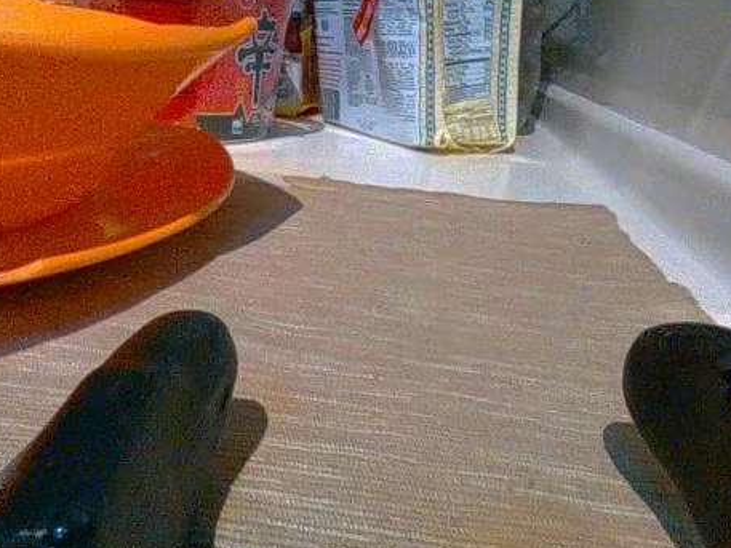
what is distance of the spot at (597, 79) to the camera
Answer in a sentence.
Answer: The camera is 0.443 m from the spot at (597, 79).
Along the viewing direction, how far away is the spot at (688, 192)? Answer in a sentence.
Answer: It's 0.260 m away.
Which is the closer of the two, the spot at (559, 499) or the spot at (181, 288)? Answer in a sentence.
Answer: The spot at (559, 499) is closer to the camera.
